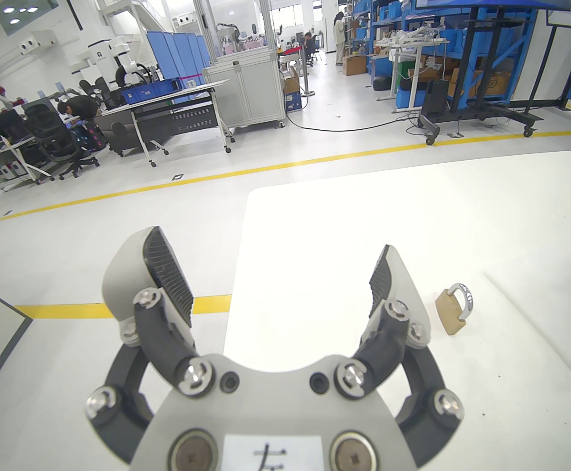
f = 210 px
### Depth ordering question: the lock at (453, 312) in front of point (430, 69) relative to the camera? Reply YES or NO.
YES

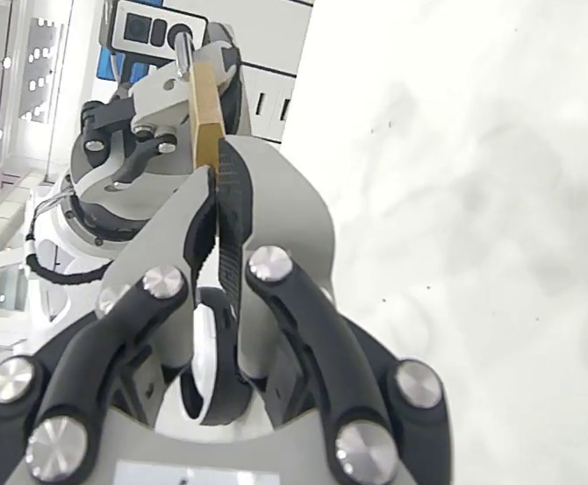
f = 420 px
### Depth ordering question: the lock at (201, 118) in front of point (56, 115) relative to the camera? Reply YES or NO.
YES

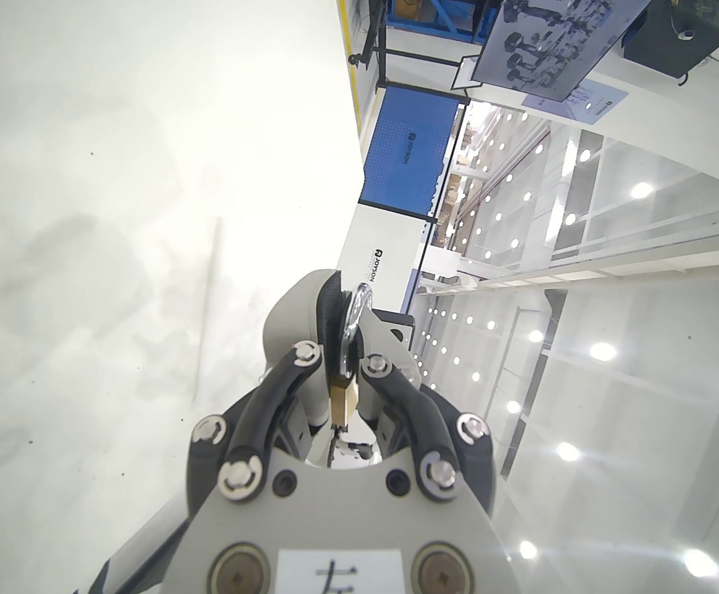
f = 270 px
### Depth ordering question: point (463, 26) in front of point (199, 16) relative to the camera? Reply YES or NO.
NO

